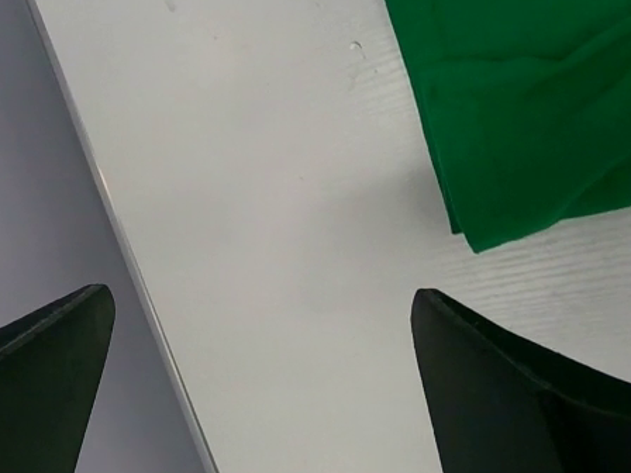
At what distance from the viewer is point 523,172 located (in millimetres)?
234

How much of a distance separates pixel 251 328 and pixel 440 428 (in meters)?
0.22

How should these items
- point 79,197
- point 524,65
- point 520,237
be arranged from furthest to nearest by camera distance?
1. point 79,197
2. point 520,237
3. point 524,65

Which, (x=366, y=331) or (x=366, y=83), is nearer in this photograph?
(x=366, y=83)

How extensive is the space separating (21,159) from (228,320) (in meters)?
0.18

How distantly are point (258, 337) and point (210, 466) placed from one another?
5.39 inches

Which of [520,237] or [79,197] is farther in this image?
[79,197]

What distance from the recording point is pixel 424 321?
140 millimetres

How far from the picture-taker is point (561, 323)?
256mm

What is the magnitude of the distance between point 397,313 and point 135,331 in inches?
8.83

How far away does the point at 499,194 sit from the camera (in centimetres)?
24.2

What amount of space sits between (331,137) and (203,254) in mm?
115

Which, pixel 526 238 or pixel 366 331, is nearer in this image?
pixel 526 238

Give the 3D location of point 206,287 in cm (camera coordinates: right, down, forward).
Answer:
(-6.9, 3.2, 34.4)

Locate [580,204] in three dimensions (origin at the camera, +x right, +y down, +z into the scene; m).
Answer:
(0.107, -0.013, 0.229)

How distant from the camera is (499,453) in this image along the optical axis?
96 millimetres

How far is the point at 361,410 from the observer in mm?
319

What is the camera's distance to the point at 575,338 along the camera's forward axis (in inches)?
10.03

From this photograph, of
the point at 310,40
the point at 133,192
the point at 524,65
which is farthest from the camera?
the point at 133,192

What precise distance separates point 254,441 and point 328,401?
0.07 meters

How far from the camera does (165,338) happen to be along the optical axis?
380 millimetres

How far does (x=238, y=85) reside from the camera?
0.29 metres

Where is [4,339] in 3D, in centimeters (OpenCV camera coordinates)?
(-5.7, 1.9, 9.8)
